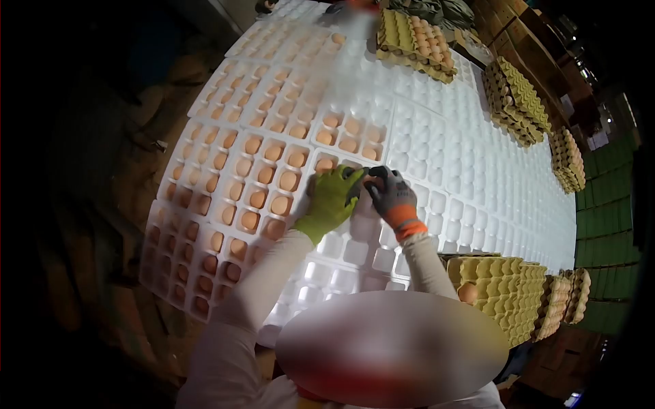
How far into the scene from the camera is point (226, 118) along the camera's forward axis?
0.491 meters

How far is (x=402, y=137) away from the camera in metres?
0.511

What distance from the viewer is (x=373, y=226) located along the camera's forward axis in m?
0.458

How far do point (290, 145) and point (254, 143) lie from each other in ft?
0.314

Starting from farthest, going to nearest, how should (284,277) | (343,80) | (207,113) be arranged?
(343,80), (207,113), (284,277)

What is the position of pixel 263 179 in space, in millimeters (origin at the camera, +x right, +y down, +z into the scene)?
(-155, -45, 480)

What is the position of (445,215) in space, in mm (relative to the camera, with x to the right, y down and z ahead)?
(307, 45, 485)

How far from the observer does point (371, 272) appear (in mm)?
444

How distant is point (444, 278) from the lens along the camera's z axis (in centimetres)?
28.5

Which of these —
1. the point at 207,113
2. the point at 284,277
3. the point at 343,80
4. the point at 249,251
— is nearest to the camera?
the point at 284,277

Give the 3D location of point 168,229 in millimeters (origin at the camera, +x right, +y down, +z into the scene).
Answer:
(-397, 78, 404)

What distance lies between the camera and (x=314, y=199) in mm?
393

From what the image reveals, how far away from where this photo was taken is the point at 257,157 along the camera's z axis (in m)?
0.457

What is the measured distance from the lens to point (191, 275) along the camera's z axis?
38.5 centimetres

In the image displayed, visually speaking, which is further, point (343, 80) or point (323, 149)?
point (343, 80)

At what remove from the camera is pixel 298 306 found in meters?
0.410

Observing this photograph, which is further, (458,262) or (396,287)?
(396,287)

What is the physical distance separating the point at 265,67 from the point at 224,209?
427 millimetres

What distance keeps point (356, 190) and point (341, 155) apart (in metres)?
0.106

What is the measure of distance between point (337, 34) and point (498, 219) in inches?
32.88

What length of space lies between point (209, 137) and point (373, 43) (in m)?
0.599

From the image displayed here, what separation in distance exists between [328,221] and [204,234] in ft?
0.945

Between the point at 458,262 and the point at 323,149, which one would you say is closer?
the point at 458,262
